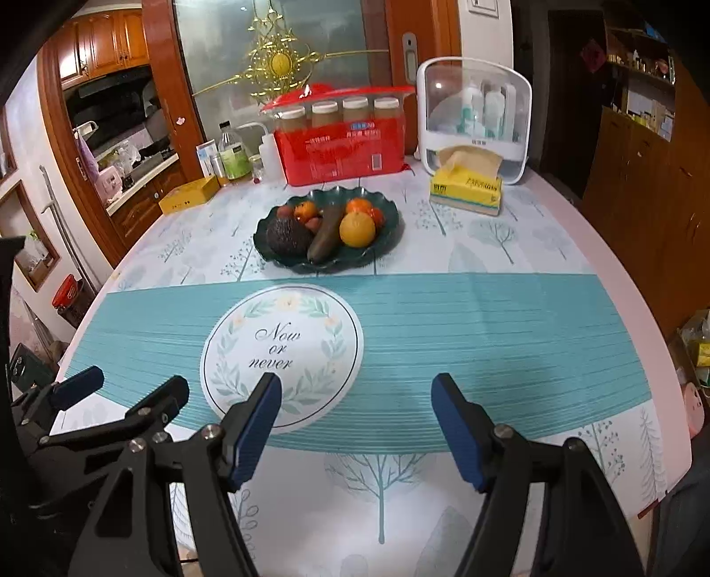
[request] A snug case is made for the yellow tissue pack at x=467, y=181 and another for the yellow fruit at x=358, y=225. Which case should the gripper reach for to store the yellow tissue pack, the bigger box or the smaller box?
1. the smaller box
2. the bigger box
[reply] 2. the bigger box
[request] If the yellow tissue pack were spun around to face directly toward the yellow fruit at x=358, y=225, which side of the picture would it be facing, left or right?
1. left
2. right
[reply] 1. left
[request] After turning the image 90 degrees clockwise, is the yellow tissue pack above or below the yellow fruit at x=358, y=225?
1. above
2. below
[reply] 2. below
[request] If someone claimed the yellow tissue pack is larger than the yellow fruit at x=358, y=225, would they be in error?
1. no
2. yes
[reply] 1. no
